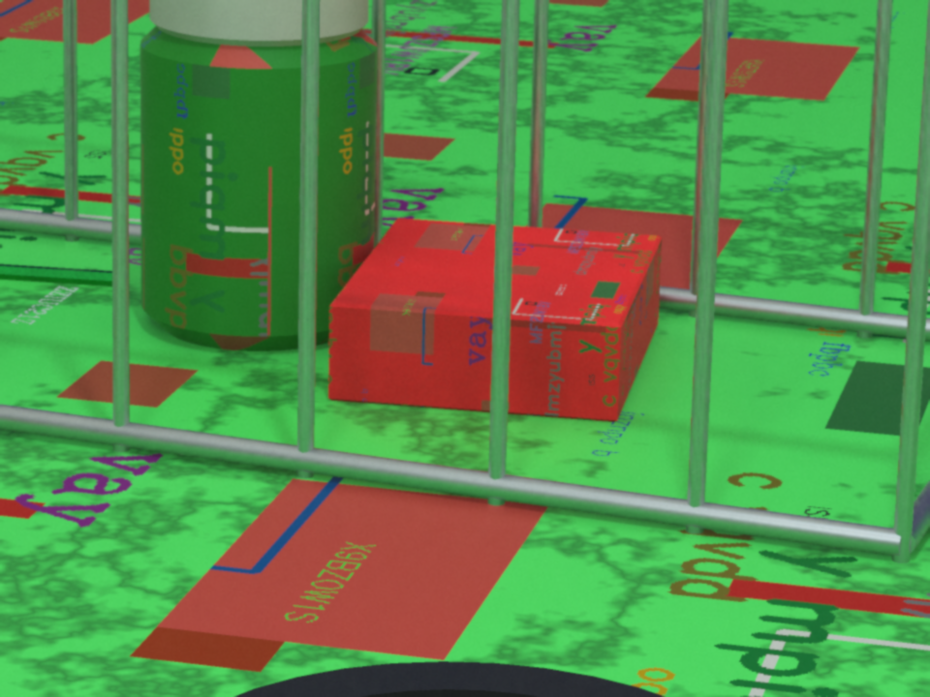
<question>Let me know the depth of the box @ (444, 319). Answer in mm.</question>
<answer>863</answer>
<question>Depth to the jar @ (250, 166), please. Answer in mm.</question>
<answer>894</answer>
<question>camera to the surface at (180, 210) distance pls
Answer in mm.</question>
<answer>905</answer>
<question>What's the distance from my viewpoint to the surface at (638, 541), in mm?</question>
<answer>780</answer>
<question>What depth does the camera see the surface at (872, 264) at, in mm?</question>
<answer>936</answer>
